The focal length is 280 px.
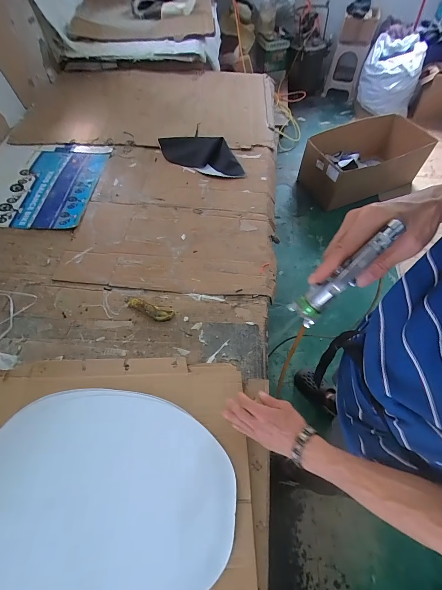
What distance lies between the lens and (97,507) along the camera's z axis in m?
0.501

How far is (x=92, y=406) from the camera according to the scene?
582mm

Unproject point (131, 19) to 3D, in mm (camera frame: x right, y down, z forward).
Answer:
(-592, -1810, 1826)

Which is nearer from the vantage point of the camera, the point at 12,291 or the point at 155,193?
the point at 12,291

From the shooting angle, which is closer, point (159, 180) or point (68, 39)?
point (159, 180)

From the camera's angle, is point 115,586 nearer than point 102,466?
Yes

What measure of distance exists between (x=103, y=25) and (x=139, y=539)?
259.6cm

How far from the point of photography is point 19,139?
125.6 cm

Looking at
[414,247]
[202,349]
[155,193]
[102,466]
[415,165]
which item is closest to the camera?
[414,247]

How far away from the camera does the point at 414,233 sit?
0.284 m

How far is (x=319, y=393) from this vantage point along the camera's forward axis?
50.96 inches

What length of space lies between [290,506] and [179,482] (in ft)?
2.846

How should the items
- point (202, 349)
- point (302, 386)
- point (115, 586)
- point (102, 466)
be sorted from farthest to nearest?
point (302, 386), point (202, 349), point (102, 466), point (115, 586)

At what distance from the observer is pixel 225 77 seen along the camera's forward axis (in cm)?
148.4

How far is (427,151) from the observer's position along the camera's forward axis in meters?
1.998

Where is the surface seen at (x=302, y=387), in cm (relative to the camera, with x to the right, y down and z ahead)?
(39.9, 45.4, 135.5)

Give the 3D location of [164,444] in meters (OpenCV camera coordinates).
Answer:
(-0.117, 0.309, 0.573)

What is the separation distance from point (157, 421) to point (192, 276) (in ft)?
1.406

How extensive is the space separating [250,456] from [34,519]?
1.297ft

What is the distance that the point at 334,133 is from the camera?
2009 millimetres

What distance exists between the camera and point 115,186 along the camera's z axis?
1.078 metres

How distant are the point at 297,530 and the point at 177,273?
3.694ft

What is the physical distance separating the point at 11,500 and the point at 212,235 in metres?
0.810
